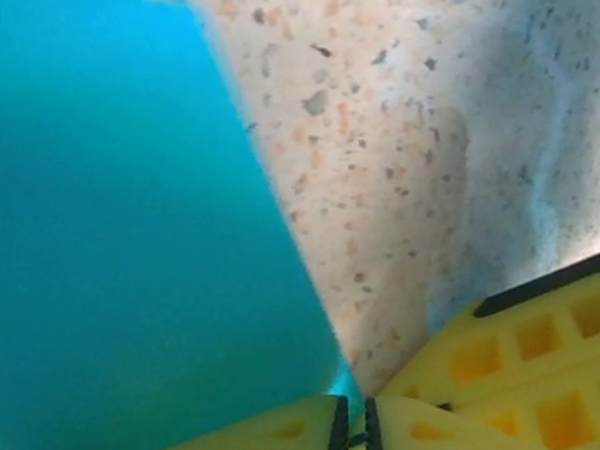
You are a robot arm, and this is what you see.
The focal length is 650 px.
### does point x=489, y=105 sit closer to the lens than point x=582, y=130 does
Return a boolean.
true

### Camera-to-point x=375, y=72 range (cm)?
10 centimeters from the camera.

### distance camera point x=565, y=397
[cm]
I'd say 10 centimeters.

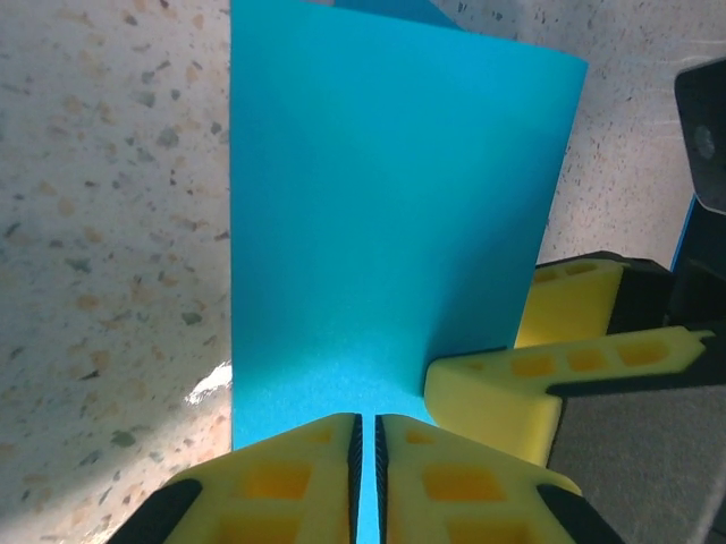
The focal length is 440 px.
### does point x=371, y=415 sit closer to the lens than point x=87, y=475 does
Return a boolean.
false

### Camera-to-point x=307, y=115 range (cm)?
9 centimeters from the camera.

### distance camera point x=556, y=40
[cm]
I'd say 17 centimeters.

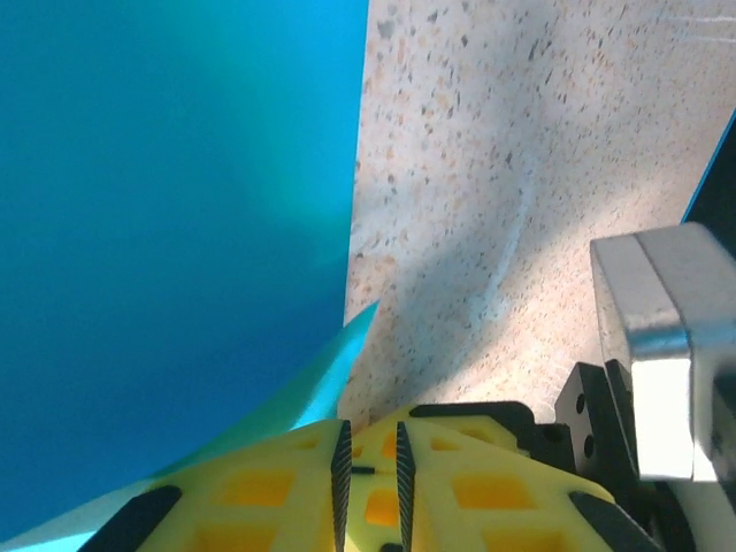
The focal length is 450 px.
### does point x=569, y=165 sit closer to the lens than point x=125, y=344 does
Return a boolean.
false

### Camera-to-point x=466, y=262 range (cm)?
16 centimeters from the camera.

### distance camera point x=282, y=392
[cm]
I'd say 11 centimeters.

